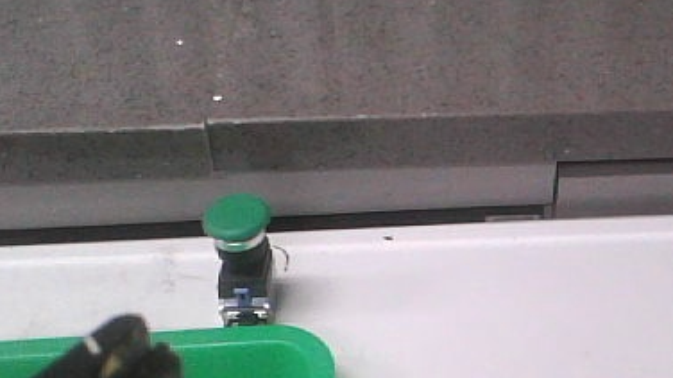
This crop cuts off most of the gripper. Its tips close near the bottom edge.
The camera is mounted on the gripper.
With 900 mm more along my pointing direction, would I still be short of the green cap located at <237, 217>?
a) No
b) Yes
a
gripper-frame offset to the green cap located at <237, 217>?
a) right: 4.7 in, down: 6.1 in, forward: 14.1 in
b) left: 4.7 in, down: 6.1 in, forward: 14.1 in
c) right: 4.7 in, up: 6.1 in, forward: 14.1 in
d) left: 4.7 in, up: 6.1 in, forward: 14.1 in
b
